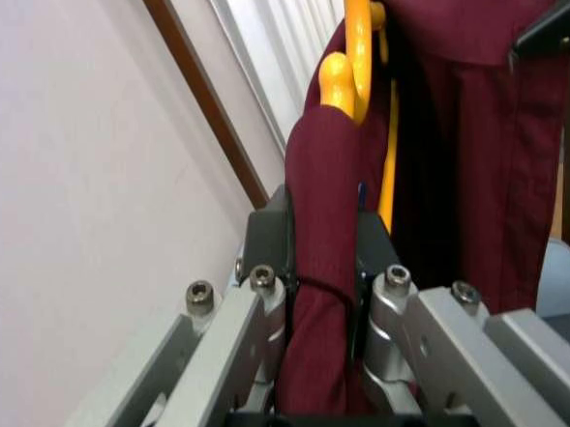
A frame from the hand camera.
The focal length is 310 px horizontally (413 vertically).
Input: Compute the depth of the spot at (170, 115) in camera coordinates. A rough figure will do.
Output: Around 809 mm.
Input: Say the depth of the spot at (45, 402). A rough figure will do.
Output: The depth is 432 mm.
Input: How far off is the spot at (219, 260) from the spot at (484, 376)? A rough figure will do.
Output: Around 840 mm, point to point.
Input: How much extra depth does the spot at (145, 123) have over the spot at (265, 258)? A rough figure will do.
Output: Roughly 613 mm.
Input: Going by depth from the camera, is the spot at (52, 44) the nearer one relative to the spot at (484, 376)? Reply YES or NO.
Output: NO
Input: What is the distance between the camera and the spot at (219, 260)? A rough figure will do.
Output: It's 869 mm away.
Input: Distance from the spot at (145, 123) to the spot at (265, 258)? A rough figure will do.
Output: It comes to 711 mm.
